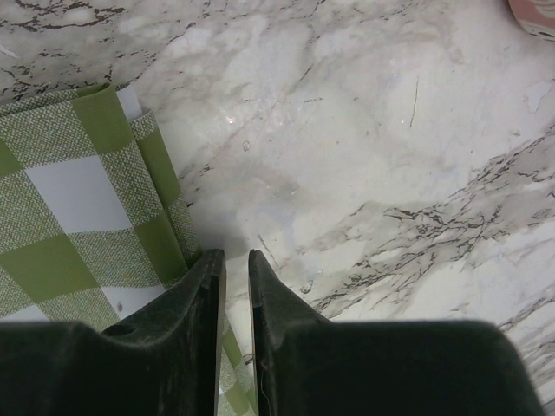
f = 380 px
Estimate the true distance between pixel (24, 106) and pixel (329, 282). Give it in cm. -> They're about 14.5 cm apart.
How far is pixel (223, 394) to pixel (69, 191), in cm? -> Just about 13.2 cm.
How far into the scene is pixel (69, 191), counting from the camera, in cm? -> 11.0 cm.
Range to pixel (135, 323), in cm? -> Pixel (135, 323) sits about 7.4 cm away.
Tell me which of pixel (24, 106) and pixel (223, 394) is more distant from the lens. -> Pixel (223, 394) sits farther back.
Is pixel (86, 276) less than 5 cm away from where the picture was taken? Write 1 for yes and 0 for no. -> 0
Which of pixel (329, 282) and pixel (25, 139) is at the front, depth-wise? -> Pretty sure it's pixel (25, 139).
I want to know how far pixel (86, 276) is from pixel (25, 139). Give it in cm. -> About 5.3 cm, straight-line.
